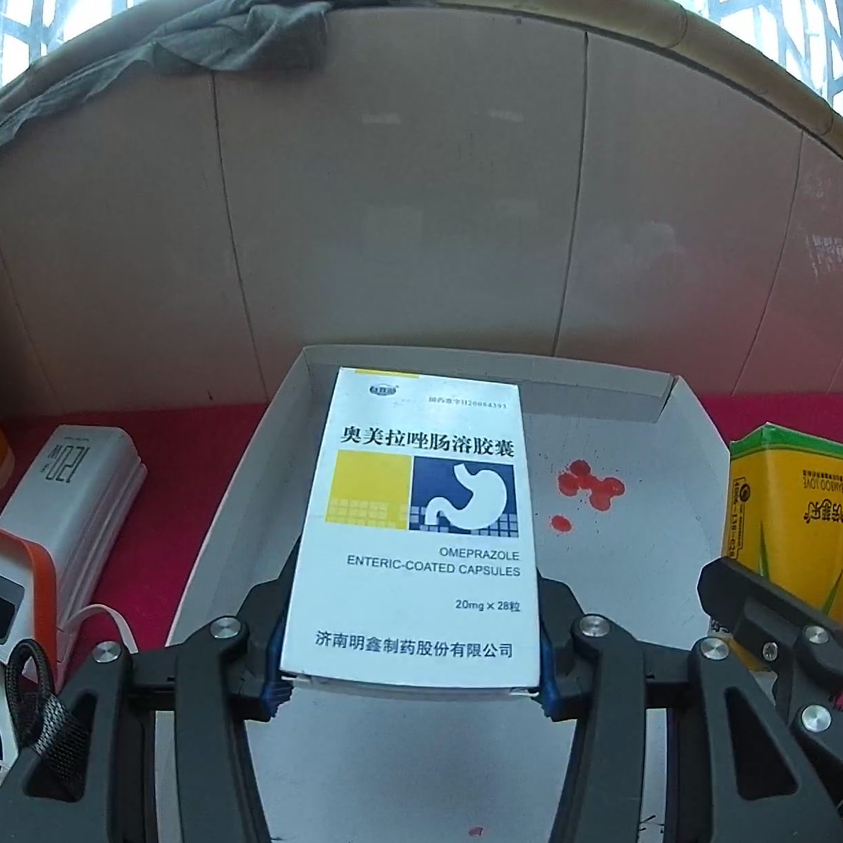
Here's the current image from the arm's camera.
The true width of the white omeprazole medicine box at x=414, y=587 is 48 mm.
From where the picture was taken, the white omeprazole medicine box at x=414, y=587 is about 78 mm away.
